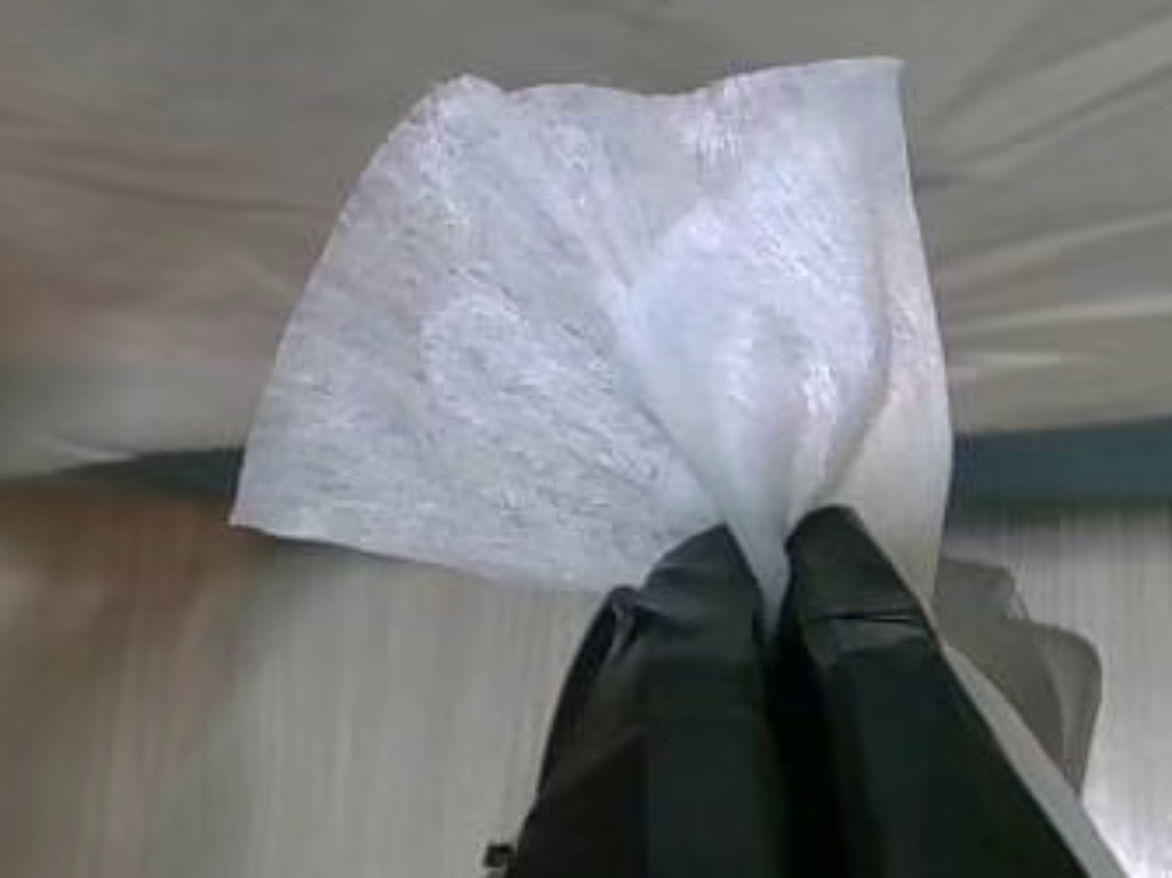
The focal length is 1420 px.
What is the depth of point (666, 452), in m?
0.111
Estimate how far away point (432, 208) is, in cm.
11.7
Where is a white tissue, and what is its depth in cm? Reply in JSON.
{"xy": [613, 337], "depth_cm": 11.3}
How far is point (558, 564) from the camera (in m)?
0.117
